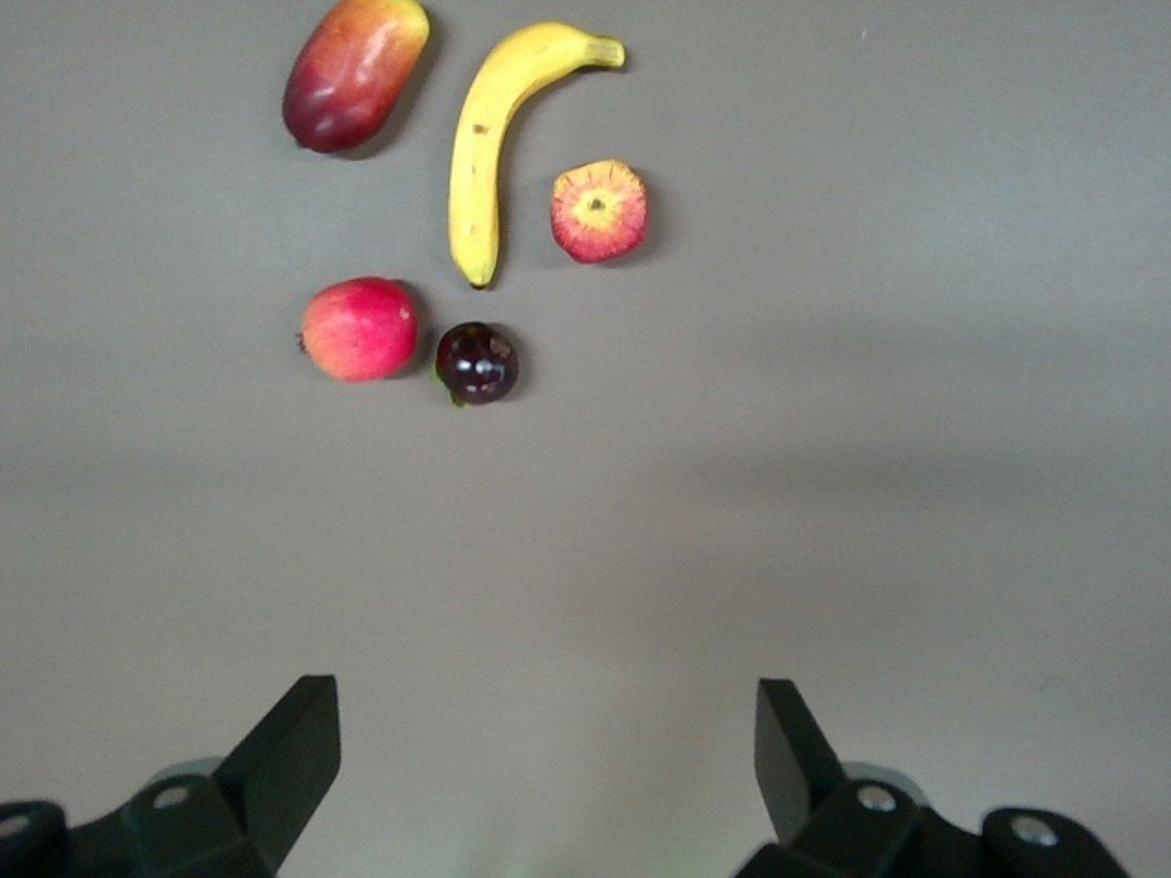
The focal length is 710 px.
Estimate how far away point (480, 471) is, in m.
0.57
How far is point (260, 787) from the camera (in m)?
0.12
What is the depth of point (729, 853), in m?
0.64
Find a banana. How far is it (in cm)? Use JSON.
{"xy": [538, 53], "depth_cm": 46.8}
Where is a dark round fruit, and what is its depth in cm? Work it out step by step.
Pixel: (478, 364)
Endpoints: (477, 322), (477, 405)
Span in pixels = 405 − 322 = 83 px
Actual span ≈ 5.9 cm
Depth = focal length × actual span ÷ span in pixels = 710 × 5.9 ÷ 83 = 50.5 cm
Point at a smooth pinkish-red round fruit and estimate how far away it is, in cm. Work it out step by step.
Pixel: (359, 324)
Endpoints: (302, 329), (416, 329)
Span in pixels = 416 − 302 = 114 px
Actual span ≈ 7.7 cm
Depth = focal length × actual span ÷ span in pixels = 710 × 7.7 ÷ 114 = 48.0 cm
